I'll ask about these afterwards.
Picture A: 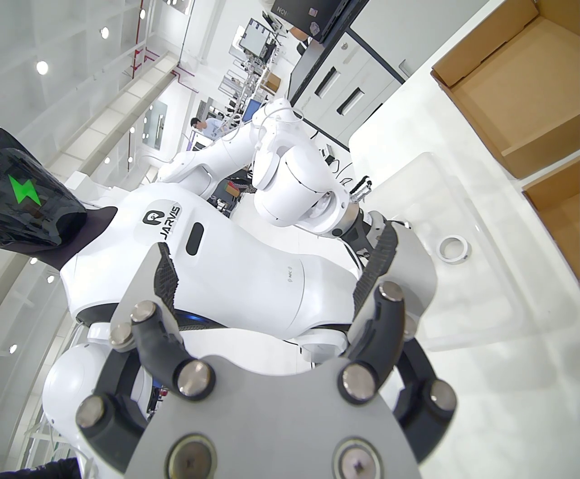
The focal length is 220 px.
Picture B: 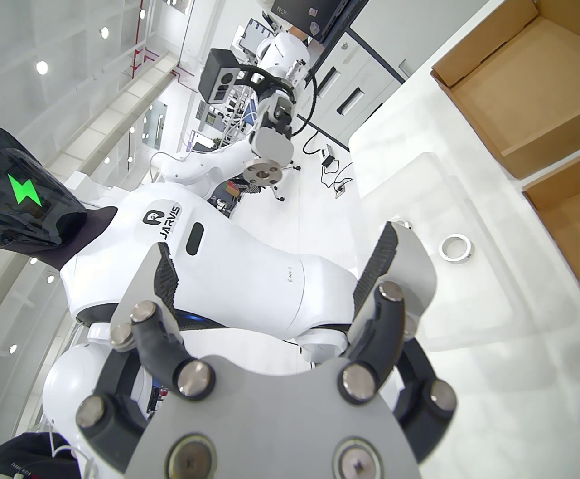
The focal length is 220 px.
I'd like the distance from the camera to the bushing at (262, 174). Approximately 31 centimetres
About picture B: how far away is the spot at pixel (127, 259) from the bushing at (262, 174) Approximately 26 centimetres
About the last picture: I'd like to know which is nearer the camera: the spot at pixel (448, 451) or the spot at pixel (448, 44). The spot at pixel (448, 451)
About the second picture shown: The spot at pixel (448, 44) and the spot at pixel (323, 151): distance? Approximately 180 centimetres
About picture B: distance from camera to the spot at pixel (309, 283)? Approximately 50 centimetres
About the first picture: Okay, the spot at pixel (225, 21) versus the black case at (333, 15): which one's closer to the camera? The black case at (333, 15)
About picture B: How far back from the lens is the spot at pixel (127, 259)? Approximately 35 centimetres
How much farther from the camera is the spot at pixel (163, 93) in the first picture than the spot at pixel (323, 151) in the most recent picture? 295 centimetres
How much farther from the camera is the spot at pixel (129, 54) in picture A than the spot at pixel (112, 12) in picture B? 92 centimetres
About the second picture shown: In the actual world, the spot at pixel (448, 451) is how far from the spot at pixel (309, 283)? Approximately 34 centimetres
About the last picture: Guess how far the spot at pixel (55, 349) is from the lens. Approximately 418 centimetres
